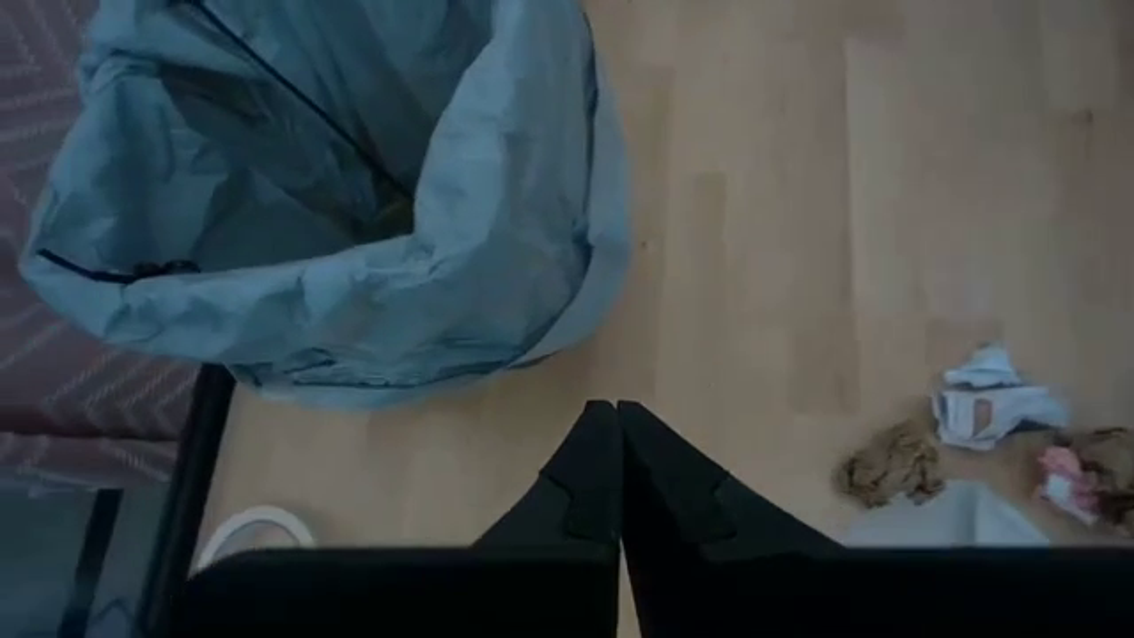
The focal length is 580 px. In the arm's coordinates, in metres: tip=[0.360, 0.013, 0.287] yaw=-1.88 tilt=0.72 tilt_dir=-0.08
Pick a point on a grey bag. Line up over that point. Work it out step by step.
Grey bag: at (332, 222)
Spot straight below the gripper: (678, 500)
Gap right in the picture ~ -0.208 m
Gap up in the picture ~ 0.172 m
Picture right, in the arm's axes = (cos(yaw), sin(yaw)) = (cos(-1.88), sin(-1.88)) = (-0.304, -0.953)
Picture up, in the arm's axes = (-sin(yaw), cos(yaw)) = (0.953, -0.304)
Move = gap right * picture right + gap up * picture up = -0.208 * (-0.304, -0.953) + 0.172 * (0.953, -0.304) = (0.227, 0.146) m
Goal = tip + move = (0.360, 0.013) + (0.227, 0.146) = (0.587, 0.159) m
Distance to move = sqrt(0.227**2 + 0.146**2) = 0.270 m
Lined up before the move (within 0.02 m)? 0.270 >= 0.02, so no
